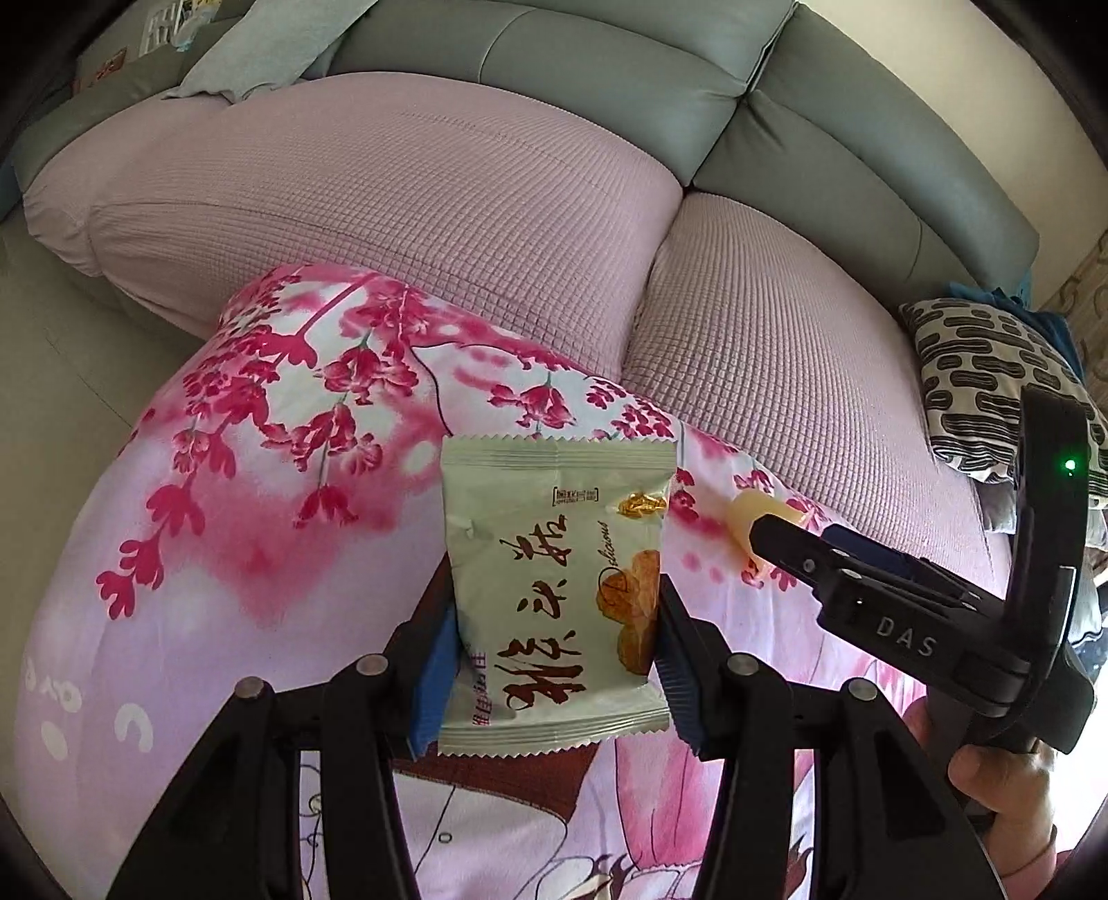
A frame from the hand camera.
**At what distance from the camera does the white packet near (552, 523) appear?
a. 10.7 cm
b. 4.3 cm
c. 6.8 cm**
a.

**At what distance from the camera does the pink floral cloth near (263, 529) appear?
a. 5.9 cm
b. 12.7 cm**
b.

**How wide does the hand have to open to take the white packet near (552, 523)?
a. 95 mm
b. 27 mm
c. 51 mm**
c.

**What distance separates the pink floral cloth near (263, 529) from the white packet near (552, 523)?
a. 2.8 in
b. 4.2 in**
b.

